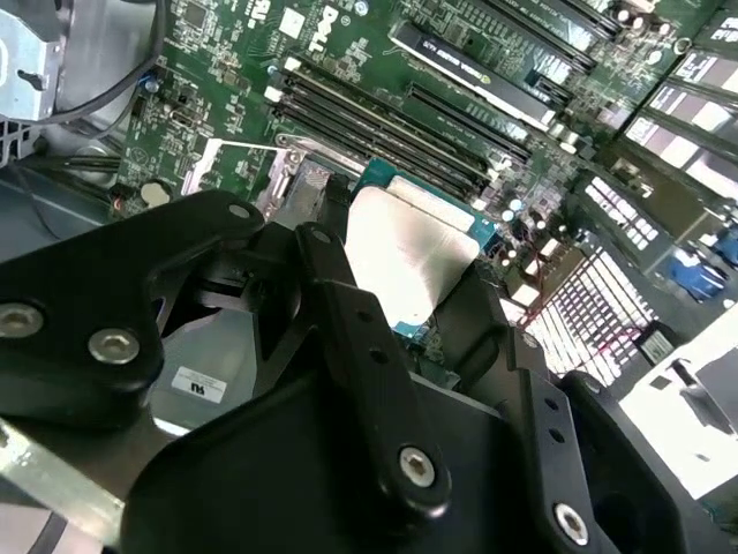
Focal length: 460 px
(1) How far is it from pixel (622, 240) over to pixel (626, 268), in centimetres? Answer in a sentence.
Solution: Between pixel (622, 240) and pixel (626, 268), the distance is 2.4 centimetres.
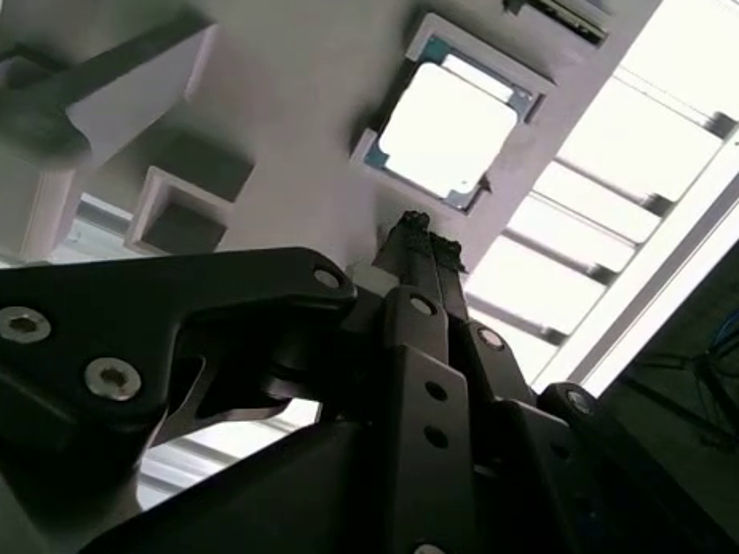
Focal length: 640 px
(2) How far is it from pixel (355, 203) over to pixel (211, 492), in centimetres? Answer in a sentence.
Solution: Between pixel (355, 203) and pixel (211, 492), the distance is 21.8 centimetres.
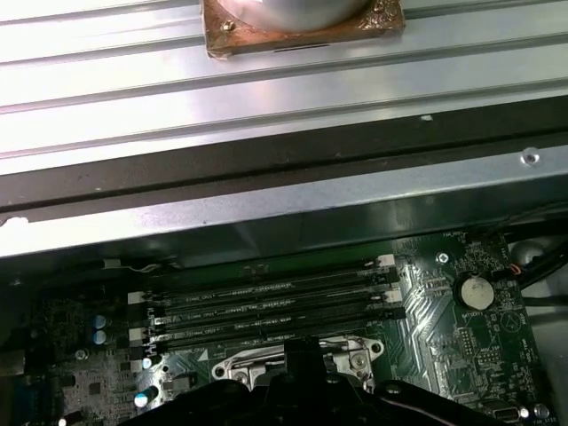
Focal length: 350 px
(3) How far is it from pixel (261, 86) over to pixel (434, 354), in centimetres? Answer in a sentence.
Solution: Between pixel (261, 86) and pixel (434, 354), the distance is 22.0 centimetres.
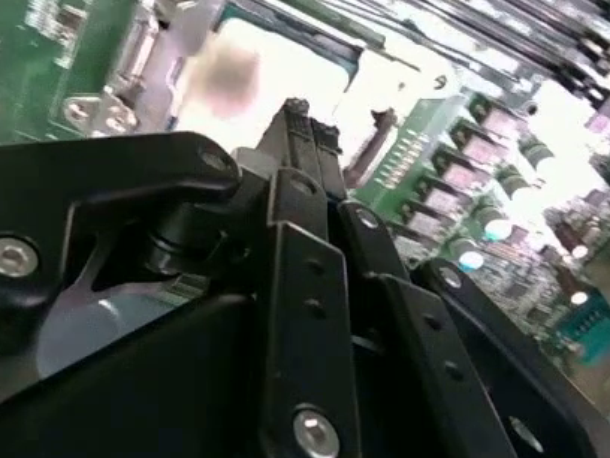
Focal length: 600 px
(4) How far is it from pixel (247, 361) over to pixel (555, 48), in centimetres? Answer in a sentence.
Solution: Between pixel (247, 361) and pixel (555, 48), the distance is 14.2 centimetres.
